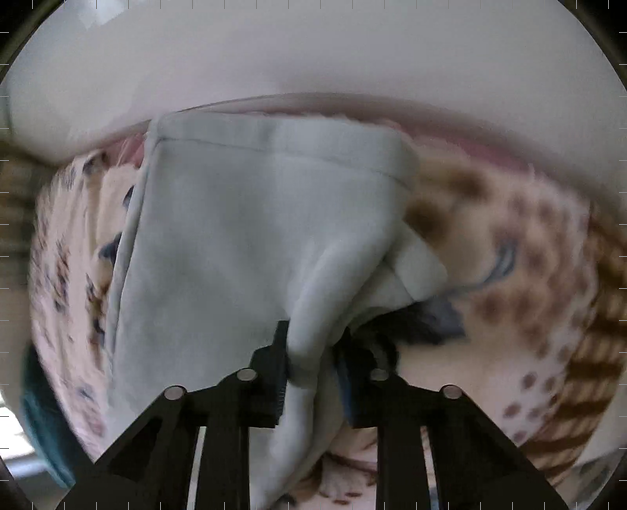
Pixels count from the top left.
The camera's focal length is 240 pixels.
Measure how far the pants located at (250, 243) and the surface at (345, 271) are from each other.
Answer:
52 mm
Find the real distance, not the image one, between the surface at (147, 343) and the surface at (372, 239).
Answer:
152 mm
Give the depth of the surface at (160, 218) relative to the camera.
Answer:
127 mm
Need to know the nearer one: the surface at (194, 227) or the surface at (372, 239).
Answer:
the surface at (372, 239)
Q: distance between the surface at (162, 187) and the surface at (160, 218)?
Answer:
21 mm
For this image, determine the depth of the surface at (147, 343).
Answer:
127 mm
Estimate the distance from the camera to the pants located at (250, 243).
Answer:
115 mm
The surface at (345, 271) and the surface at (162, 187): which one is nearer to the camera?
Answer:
the surface at (345, 271)
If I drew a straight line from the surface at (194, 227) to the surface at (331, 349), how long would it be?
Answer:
96 mm
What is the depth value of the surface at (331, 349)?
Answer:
96 mm
